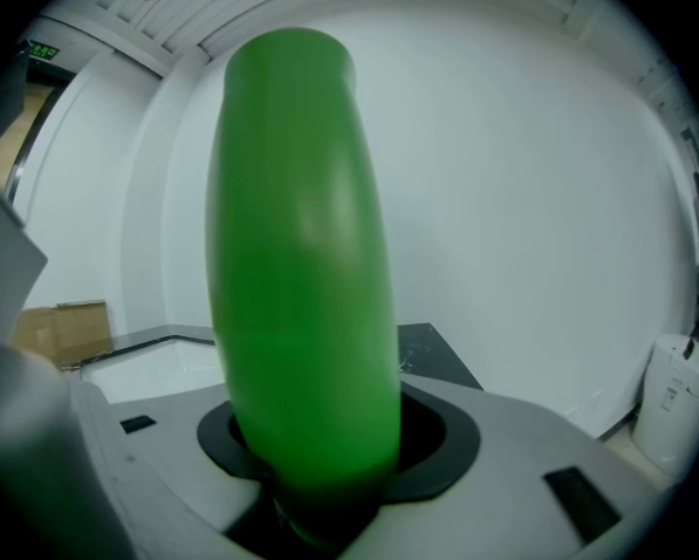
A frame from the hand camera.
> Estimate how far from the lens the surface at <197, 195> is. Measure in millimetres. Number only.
491
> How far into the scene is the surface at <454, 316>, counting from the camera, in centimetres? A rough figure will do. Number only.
35
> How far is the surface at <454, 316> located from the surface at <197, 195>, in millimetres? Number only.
893
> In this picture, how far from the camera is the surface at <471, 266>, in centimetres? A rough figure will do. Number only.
34
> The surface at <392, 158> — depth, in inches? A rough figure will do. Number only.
14
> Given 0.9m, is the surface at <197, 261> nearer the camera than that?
yes
